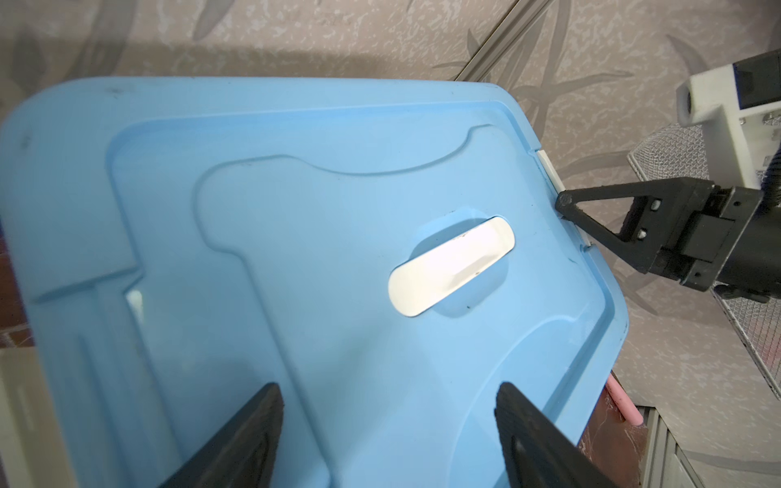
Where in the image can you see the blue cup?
I can't find the blue cup in this picture.
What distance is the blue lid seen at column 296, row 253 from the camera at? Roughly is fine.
The blue lid seen at column 296, row 253 sits about 12 cm away.
